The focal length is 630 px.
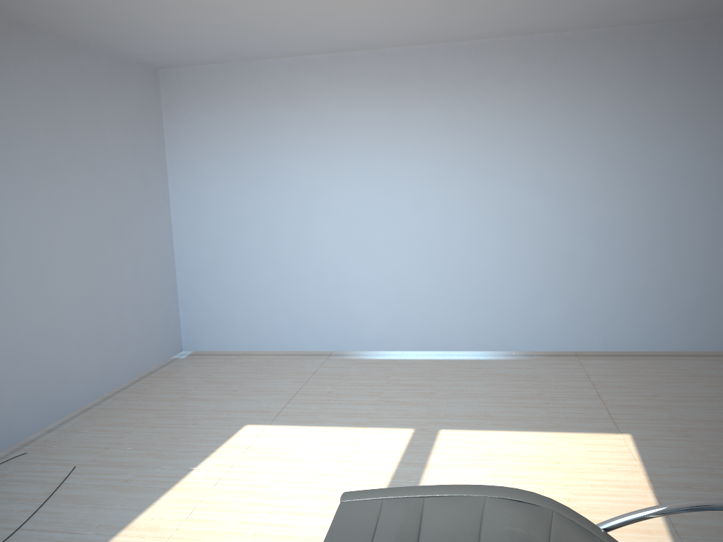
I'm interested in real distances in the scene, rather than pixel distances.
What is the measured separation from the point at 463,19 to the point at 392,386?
302 centimetres

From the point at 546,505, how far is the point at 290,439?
2600 millimetres

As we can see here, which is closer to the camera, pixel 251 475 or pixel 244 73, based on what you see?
pixel 251 475

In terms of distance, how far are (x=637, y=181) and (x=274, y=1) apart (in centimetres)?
349

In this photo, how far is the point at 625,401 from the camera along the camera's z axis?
4.62 meters

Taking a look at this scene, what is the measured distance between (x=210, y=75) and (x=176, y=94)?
406 mm

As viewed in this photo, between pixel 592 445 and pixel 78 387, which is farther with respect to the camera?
pixel 78 387

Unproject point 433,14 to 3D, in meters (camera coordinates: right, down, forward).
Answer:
(0.55, -1.96, 4.77)

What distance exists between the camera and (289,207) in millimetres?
6208

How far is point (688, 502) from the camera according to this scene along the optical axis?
6.15 feet

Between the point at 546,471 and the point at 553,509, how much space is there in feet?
5.98

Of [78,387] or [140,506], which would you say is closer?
[140,506]

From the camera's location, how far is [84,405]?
196 inches

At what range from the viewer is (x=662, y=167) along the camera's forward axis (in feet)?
18.2

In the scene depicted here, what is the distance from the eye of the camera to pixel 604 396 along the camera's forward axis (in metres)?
4.74

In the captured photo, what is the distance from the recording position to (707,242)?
5.55 meters

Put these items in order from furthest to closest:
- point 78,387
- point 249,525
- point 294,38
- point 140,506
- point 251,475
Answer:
point 294,38 → point 78,387 → point 251,475 → point 140,506 → point 249,525

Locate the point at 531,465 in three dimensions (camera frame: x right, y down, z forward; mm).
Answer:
(988, 1131, 3642)

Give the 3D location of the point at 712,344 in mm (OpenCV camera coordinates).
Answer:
(3165, 666, 5652)

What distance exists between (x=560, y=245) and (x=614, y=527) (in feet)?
13.6

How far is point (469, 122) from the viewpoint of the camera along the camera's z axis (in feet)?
19.0

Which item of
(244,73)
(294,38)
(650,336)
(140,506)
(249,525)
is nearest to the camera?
(249,525)

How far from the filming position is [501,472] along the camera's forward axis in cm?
357
